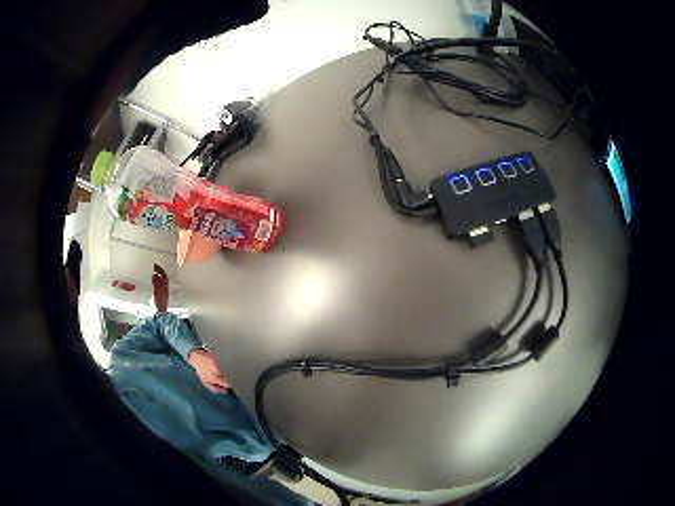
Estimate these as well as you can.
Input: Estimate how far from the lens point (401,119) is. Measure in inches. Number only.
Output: 4.6
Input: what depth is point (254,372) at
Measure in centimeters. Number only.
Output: 14.9
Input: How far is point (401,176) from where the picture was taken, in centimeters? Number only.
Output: 9.7
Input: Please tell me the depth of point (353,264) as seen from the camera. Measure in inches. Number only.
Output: 4.5
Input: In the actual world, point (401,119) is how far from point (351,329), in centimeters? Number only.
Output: 18.2
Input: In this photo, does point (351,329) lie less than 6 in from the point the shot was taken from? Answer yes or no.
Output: yes
